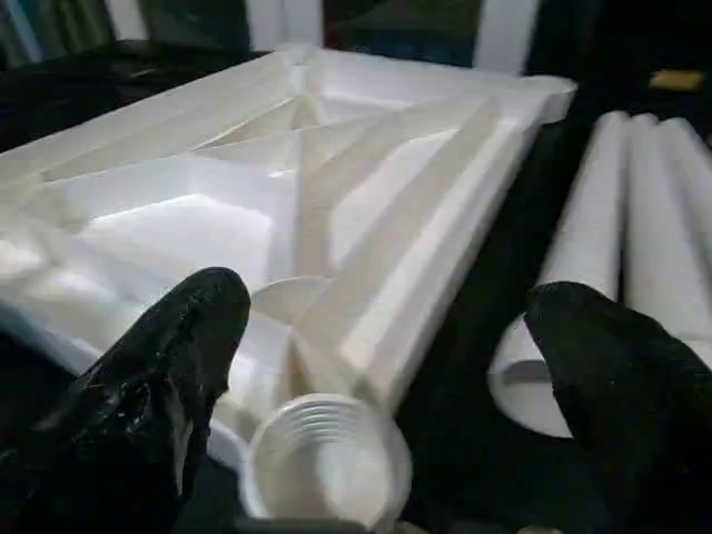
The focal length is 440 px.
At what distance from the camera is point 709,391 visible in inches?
2.32

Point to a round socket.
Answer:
[324, 476]
